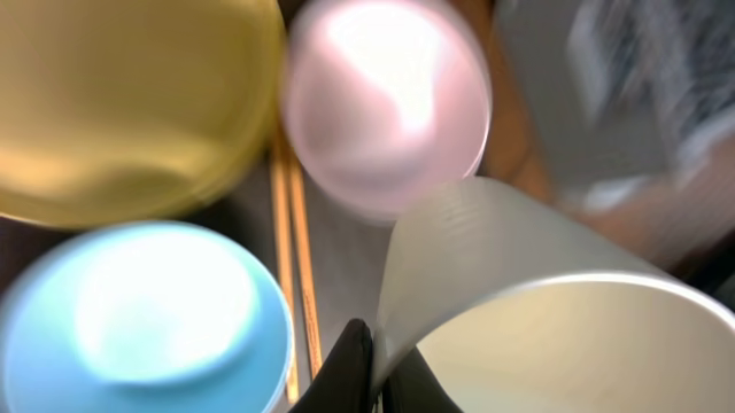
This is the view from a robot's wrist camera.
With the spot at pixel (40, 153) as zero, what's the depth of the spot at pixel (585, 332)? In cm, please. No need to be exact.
-8
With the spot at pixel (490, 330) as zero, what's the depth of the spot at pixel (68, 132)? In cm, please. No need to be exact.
7
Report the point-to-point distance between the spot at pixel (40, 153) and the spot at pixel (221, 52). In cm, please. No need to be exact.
10
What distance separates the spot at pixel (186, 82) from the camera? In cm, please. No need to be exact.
20
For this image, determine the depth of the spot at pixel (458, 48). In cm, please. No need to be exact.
21
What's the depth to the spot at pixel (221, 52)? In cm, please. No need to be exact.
21
